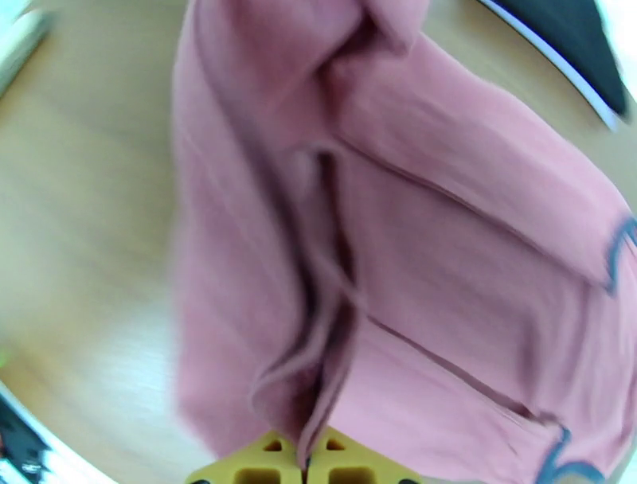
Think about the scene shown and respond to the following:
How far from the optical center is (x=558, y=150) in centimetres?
20.4

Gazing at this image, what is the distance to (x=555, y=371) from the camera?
206mm

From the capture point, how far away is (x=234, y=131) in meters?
0.180

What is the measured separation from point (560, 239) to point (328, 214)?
0.186 m

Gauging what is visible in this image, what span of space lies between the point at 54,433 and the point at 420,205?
314 mm

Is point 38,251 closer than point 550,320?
Yes

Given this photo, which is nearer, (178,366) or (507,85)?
(178,366)

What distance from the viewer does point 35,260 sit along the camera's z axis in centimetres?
17.4

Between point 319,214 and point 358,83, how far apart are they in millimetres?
89

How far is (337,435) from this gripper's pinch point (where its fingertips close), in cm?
1.1

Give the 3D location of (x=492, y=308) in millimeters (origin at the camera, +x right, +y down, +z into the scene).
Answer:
(125, 29, 199)

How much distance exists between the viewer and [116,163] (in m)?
0.181

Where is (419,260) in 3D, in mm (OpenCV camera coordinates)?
(67, -3, 195)

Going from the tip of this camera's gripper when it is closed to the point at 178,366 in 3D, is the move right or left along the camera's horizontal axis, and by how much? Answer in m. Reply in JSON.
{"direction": "left", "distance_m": 0.079}

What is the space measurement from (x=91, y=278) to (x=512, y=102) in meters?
0.330

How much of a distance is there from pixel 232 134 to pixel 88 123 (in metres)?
0.112

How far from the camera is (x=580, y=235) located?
0.202 meters

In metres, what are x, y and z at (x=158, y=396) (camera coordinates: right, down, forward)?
(-0.093, 0.082, 0.182)

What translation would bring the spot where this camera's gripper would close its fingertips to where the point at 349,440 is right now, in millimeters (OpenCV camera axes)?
(9, -4, -12)

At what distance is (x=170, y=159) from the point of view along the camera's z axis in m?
0.184

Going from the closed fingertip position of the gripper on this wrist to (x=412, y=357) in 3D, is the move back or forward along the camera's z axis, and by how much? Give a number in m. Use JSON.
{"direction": "forward", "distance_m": 0.104}

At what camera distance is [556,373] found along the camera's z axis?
0.206 metres

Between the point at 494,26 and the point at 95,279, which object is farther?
the point at 494,26

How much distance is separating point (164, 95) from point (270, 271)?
137 millimetres

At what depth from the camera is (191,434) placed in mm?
183
